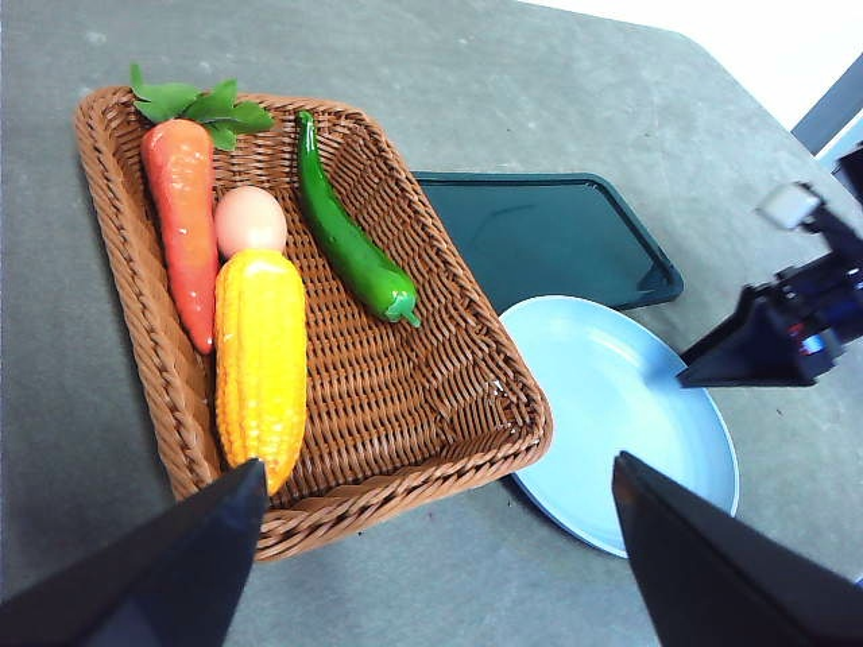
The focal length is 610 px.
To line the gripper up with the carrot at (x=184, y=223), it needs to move 15 cm to the left.
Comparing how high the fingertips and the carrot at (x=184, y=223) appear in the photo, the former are lower.
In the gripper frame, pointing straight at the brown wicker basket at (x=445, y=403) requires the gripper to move down.
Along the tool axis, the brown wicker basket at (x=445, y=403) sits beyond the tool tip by 23 cm.
